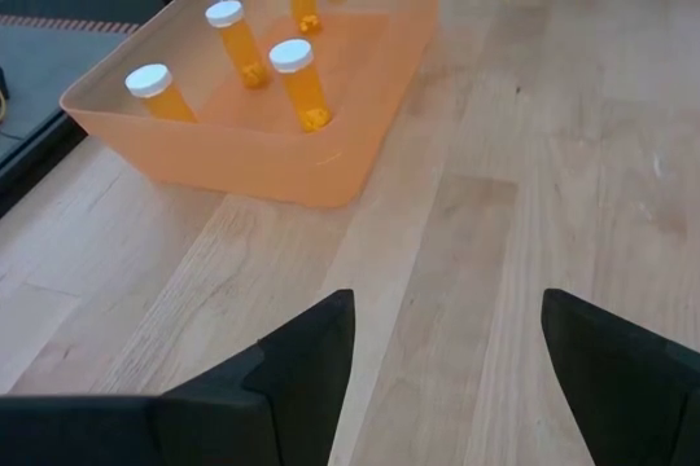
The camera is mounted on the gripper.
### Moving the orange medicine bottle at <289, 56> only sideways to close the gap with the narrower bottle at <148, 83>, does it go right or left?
Left

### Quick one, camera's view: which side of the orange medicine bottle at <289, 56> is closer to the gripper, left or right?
Right

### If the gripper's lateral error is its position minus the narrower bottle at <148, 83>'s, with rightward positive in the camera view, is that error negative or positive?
Positive

